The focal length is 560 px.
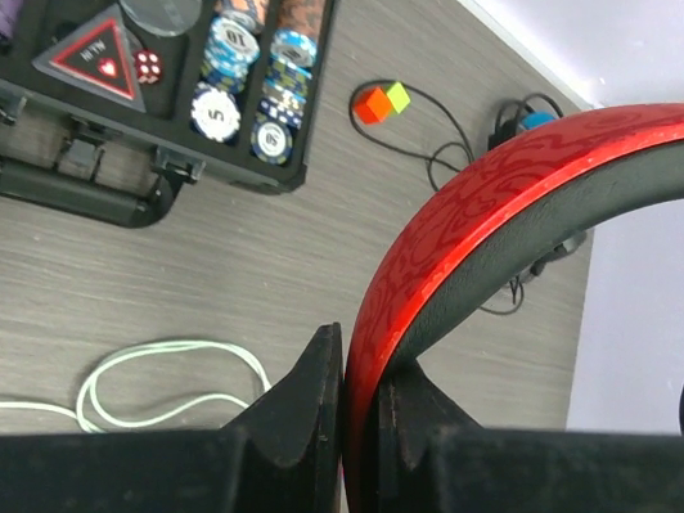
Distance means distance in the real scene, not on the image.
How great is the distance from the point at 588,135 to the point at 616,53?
2.618 feet

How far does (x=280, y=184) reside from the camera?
46.8 cm

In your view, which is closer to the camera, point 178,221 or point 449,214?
point 449,214

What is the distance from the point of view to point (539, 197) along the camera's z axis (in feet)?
0.30

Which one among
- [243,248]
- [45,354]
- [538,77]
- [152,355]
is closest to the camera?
[45,354]

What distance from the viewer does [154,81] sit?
1.339 feet

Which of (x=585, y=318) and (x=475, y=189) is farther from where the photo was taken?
(x=585, y=318)

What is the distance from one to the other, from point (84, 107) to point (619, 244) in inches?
32.12

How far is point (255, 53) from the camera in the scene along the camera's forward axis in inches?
17.48

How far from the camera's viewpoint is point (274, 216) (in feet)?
1.71

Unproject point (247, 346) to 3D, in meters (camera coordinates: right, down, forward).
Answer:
(-0.085, 0.082, 0.504)

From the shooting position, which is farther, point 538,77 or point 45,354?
point 538,77

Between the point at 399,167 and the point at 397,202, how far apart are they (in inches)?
1.54

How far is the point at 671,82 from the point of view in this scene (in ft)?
2.64

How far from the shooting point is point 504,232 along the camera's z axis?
3.71 inches

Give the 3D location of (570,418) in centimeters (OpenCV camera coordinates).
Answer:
(36.7, 26.0, 86.5)

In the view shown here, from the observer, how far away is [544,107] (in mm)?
793

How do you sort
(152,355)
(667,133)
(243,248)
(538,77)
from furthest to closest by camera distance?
(538,77)
(243,248)
(152,355)
(667,133)

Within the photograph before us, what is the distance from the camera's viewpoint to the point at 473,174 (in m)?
0.11

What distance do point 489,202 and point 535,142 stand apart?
0.055ft

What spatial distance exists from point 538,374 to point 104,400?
604mm

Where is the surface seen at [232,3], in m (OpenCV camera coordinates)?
(-0.083, -0.191, 0.430)

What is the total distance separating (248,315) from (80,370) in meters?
0.14
